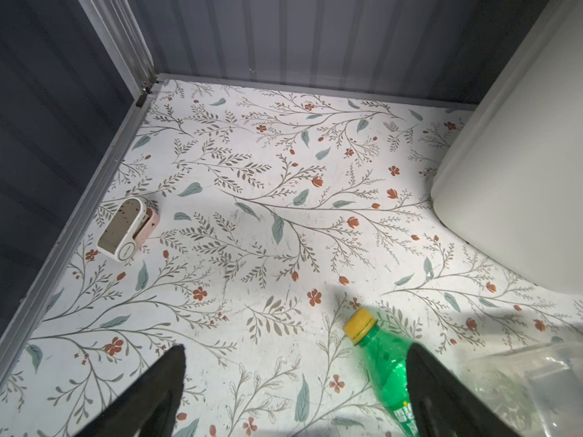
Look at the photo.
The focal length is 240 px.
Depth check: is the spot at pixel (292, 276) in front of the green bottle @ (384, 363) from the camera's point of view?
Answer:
No.
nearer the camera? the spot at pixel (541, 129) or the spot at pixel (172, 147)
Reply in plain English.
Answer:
The nearer one is the spot at pixel (541, 129).
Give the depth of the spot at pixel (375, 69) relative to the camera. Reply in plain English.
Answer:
I'd estimate 43.5 cm.
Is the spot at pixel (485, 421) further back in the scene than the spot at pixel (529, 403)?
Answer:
No.
